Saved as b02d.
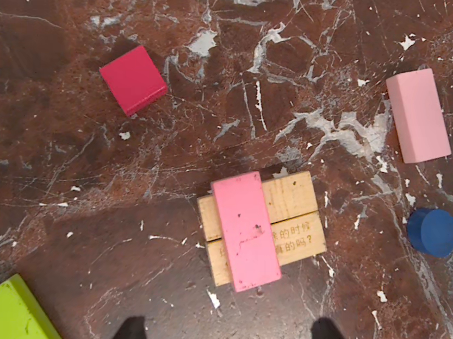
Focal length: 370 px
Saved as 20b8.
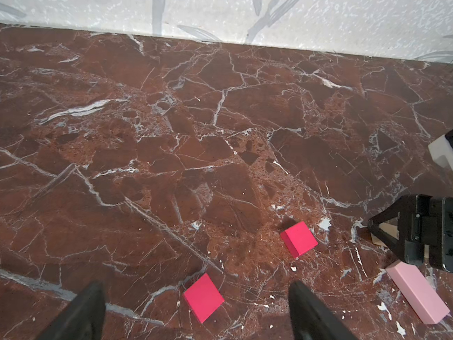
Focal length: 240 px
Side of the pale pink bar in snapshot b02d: right.
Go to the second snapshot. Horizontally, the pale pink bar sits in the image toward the right.
